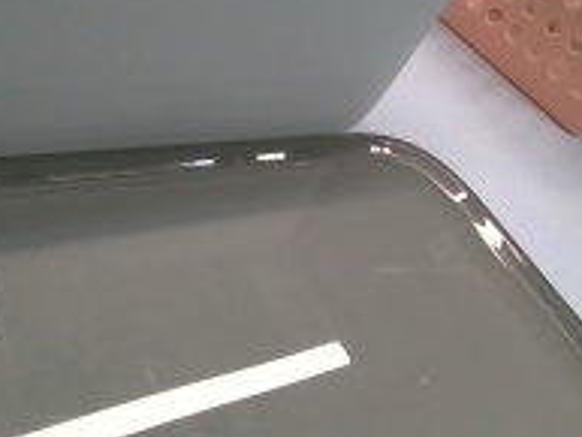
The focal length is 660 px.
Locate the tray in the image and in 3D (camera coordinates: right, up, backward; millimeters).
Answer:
(200, 287), at (-25, -19, -178)

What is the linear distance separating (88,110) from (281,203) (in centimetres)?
7.0

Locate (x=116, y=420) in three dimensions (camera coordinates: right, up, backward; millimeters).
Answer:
(-39, -45, -144)

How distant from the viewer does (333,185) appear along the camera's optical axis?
9.12 inches

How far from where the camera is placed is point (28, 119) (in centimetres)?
16.8

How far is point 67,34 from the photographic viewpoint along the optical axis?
0.152m

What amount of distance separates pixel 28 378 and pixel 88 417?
1.6cm

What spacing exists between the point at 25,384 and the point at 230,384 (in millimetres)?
49

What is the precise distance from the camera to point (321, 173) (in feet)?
0.765

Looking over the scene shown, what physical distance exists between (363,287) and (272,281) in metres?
0.031

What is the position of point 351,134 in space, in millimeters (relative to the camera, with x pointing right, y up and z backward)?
(22, 32, -252)

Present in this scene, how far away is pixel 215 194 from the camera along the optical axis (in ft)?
0.671

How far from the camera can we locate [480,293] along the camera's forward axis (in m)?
0.225

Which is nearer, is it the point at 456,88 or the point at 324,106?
the point at 324,106

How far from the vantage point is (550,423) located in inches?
7.81

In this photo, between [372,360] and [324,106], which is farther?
[324,106]

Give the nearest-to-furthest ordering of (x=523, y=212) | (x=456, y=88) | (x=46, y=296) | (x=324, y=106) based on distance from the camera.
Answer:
(x=46, y=296) < (x=324, y=106) < (x=523, y=212) < (x=456, y=88)

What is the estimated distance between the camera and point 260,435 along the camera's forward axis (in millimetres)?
157
